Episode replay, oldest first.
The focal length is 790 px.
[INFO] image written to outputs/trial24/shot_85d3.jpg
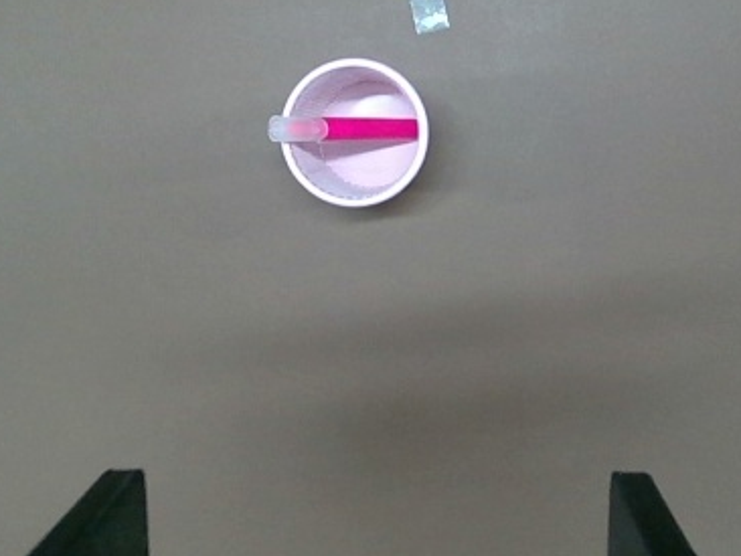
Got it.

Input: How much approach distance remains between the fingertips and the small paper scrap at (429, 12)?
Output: approximately 16.2 inches
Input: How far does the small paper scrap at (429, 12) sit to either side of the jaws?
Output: 0.3 inches right
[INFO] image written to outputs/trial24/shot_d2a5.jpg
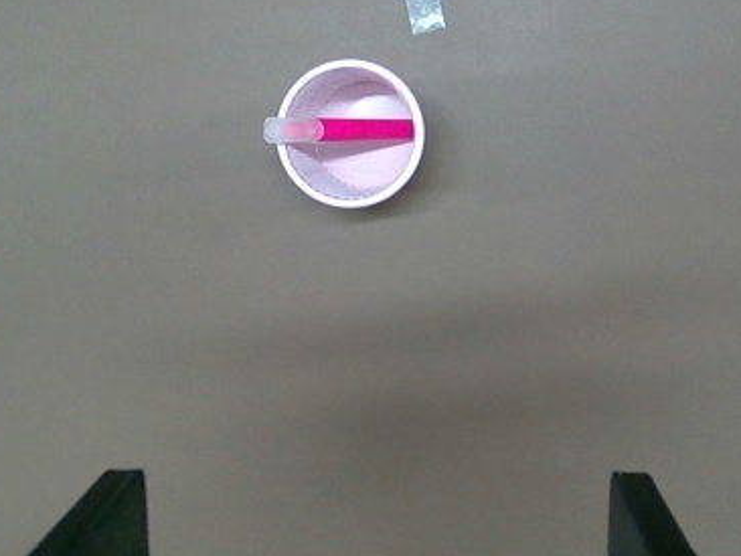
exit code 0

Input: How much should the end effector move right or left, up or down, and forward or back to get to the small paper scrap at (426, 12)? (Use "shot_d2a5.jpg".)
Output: 0.2 inches right, 6.1 inches up and 16.2 inches forward
